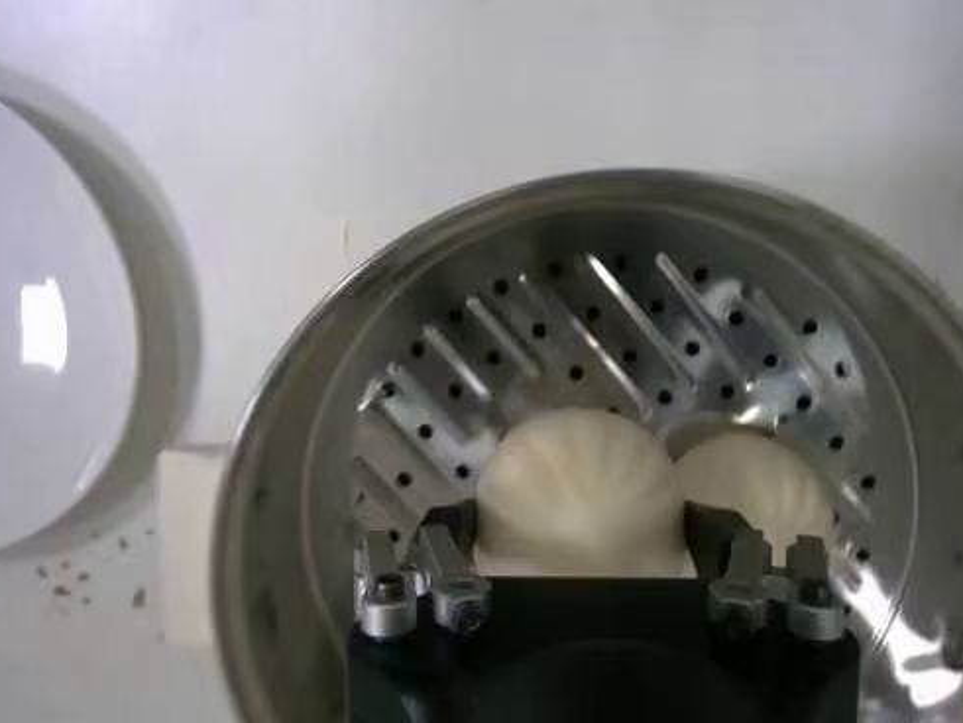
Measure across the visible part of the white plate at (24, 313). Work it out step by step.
Physical size ≈ 26.5 cm
Edge pixels: (25, 124), (25, 535)
Size in pixels = 535 - 124 = 411 px
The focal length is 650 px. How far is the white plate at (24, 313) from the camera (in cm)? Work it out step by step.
Distance = focal length × physical size / size in pixels = 650 × 26.5 / 411 = 41.9 cm
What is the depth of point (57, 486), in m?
0.43
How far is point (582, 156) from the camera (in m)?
0.42
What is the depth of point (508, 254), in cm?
27.5
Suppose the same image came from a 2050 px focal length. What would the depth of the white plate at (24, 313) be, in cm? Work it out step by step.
Distance = focal length × physical size / size in pixels = 2050 × 26.5 / 411 = 132.2 cm
